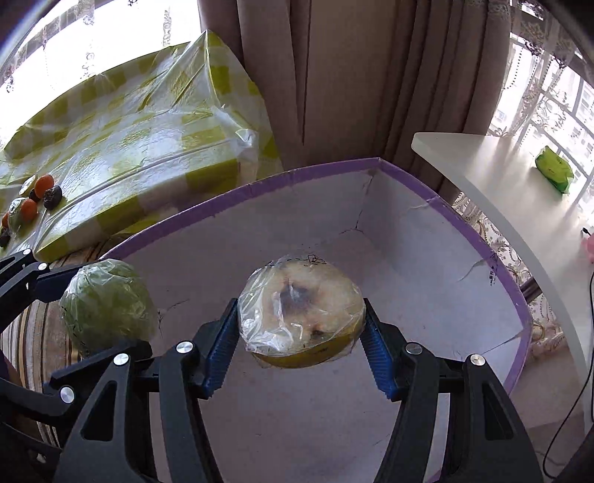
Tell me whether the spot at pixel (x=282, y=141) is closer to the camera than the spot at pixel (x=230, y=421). no
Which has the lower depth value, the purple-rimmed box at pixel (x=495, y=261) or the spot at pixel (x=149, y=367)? the spot at pixel (x=149, y=367)
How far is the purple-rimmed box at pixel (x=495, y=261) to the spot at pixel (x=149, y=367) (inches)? 10.1 in
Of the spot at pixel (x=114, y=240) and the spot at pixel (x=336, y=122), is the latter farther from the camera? yes
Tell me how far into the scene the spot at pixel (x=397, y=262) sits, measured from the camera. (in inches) 10.6 in
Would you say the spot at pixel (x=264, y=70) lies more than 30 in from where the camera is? no
